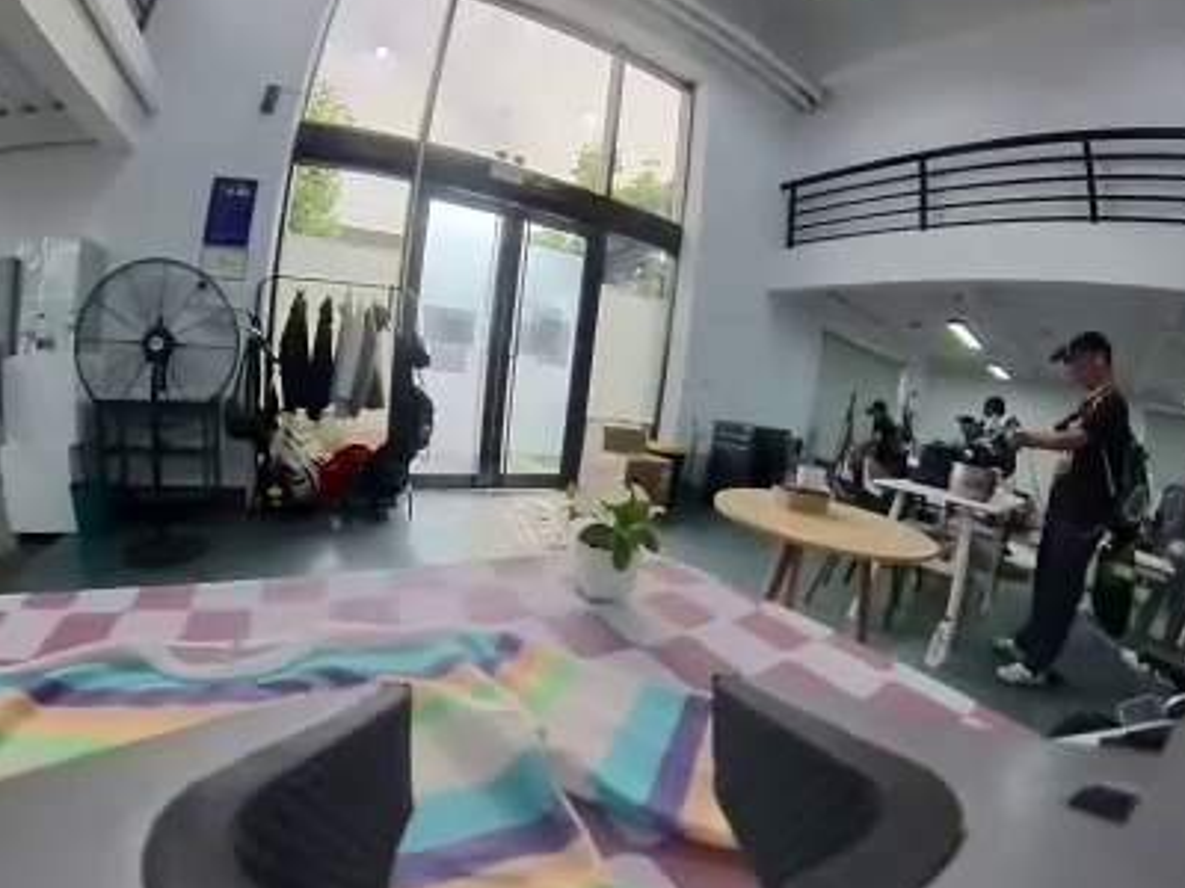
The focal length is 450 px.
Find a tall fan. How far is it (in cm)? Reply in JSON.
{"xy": [167, 356], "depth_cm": 165.2}
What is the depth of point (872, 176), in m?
3.510
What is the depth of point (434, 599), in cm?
47.3
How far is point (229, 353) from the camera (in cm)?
218.1
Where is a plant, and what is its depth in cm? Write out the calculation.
Pixel: (620, 522)
Edges: (583, 543), (656, 518)
Apparent span = sqrt((656 - 583)^2 + (543 - 518)^2) = 77 px
True span ≈ 8.8 cm
Depth = focal length * true span / apparent span = 450 * 8.8 / 77 = 51.4 cm
